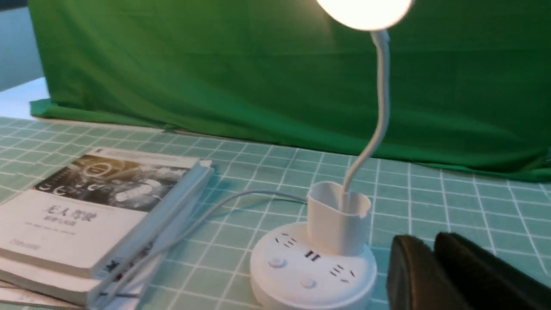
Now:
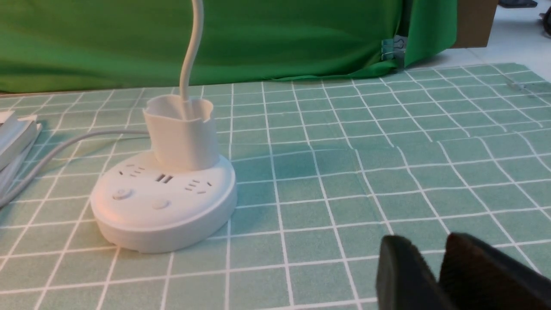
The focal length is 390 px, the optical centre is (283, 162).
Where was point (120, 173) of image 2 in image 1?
[276, 240]
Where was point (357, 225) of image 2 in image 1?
out of view
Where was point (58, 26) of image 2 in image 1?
[242, 87]
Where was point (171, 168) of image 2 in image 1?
[319, 247]
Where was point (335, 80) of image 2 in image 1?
[487, 176]
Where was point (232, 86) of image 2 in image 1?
[379, 162]
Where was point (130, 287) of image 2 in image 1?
out of view
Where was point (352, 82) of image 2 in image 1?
[507, 182]
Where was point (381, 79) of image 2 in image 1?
[541, 186]
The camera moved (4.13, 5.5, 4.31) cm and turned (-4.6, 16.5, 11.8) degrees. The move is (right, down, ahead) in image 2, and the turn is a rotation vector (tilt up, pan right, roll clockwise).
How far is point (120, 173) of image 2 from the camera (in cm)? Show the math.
Same point in image 1: (276, 240)
Lens distortion: small
Corrected for the turn = (276, 240) rotated by (4.6, -16.5, -11.8) degrees = (175, 222)
Parallax in x = 175 - 120 = 55 px
Pixels from centre = 175 - 283 = -108 px
Depth = (focal length * move right - pixels from centre * move ahead) / parallax = (390 * 4.13 - (-108) * 4.31) / 55 = (1610.7 - (-465.48)) / 55 = 2076.18 / 55 = 37.7 cm
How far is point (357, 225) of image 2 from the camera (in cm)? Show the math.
Same point in image 1: out of view, so can't triangulate
Estimated depth: about 34.9 cm
